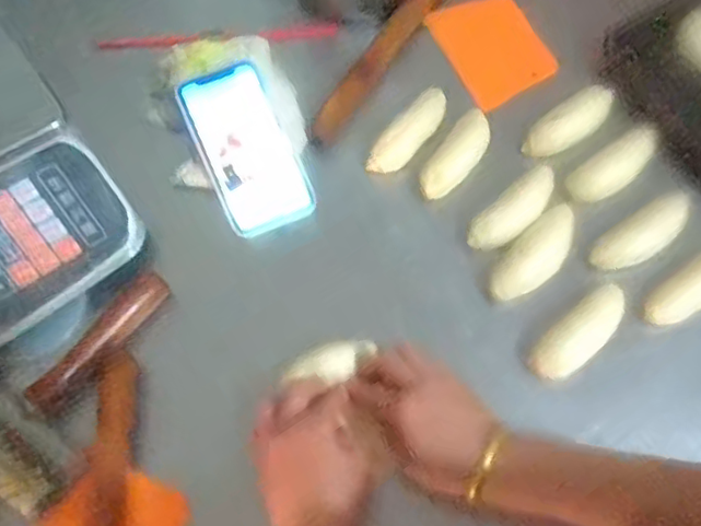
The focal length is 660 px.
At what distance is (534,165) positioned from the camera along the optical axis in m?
0.592

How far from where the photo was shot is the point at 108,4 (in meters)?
1.534

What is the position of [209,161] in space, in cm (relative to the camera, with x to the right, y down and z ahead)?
(-12.1, -8.8, 59.4)

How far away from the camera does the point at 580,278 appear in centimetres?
55.6

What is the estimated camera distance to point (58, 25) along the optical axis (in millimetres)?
1474

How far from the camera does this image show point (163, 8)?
5.125ft

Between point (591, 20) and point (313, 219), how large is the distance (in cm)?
92.2

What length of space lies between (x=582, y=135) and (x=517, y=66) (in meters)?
0.109

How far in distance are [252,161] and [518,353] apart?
0.285 m

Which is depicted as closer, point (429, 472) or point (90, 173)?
point (429, 472)

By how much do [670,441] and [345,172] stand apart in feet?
1.176

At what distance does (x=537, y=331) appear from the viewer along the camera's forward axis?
53.6 cm

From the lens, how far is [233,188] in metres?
0.590

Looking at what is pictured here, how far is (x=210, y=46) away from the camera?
62.6 centimetres

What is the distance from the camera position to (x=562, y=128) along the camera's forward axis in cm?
61.0

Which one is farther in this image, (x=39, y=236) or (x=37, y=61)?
(x=37, y=61)

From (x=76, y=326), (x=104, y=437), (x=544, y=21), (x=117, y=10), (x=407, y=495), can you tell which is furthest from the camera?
(x=117, y=10)

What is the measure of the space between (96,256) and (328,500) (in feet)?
0.911

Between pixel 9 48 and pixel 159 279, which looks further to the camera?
pixel 9 48

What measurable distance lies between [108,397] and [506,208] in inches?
14.04

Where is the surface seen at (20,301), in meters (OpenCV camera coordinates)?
(-0.251, 0.030, 0.531)

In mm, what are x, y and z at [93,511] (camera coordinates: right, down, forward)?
(-179, 175, 474)

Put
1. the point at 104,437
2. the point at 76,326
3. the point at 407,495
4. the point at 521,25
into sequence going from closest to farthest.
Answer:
the point at 407,495, the point at 104,437, the point at 76,326, the point at 521,25
